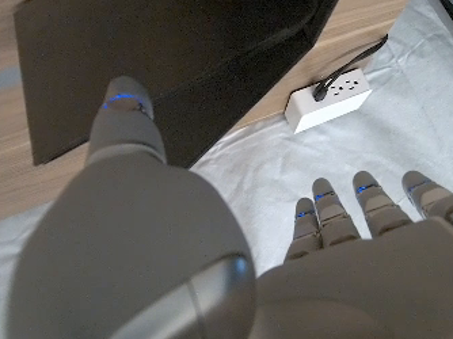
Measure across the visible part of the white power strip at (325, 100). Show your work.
Actual span: about 15.2 cm
Opposite edges: (285, 116), (368, 85)
Apparent span = sqrt((368 - 285)^2 + (116 - 85)^2) = 89 px
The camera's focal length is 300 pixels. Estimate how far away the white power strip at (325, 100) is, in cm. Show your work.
Depth = focal length * actual span / apparent span = 300 * 15.2 / 89 = 51.2 cm
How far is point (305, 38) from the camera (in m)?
0.163
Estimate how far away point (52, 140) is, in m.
0.172
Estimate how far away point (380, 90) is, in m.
0.597
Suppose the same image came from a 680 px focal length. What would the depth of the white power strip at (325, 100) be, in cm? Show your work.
Depth = focal length * actual span / apparent span = 680 * 15.2 / 89 = 116.1 cm
